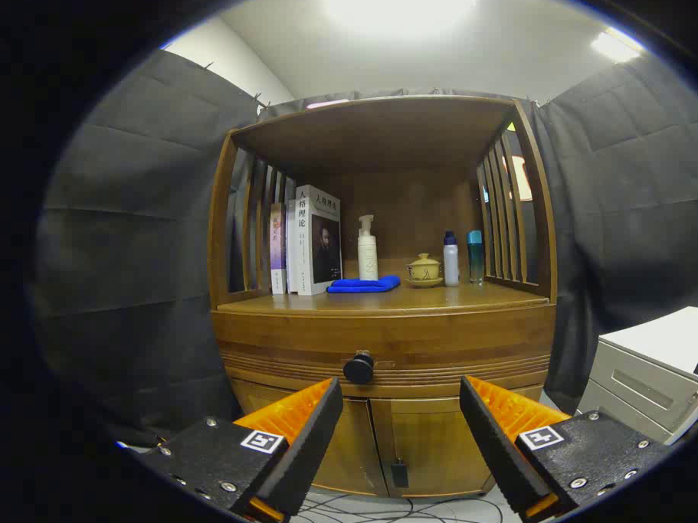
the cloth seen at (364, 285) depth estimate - 52.5 centimetres.
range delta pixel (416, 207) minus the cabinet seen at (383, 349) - 35.0 centimetres.
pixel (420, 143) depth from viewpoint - 48.6 centimetres.
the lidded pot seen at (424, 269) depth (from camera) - 52.0 centimetres.
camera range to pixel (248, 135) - 41.3 centimetres.
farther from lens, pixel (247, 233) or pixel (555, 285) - Pixel (247, 233).
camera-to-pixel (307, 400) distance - 11.7 centimetres.
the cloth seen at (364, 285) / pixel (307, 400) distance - 41.3 centimetres.
